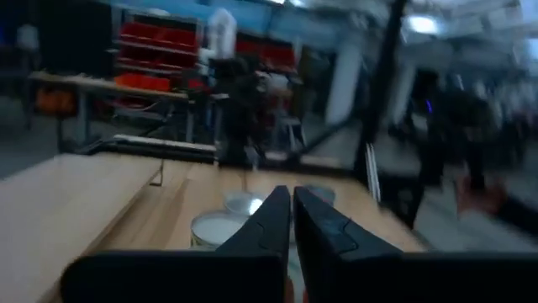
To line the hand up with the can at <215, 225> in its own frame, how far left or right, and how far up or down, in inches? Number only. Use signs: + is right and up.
(-2.8, -4.7)
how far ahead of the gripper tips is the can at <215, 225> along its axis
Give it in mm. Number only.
155
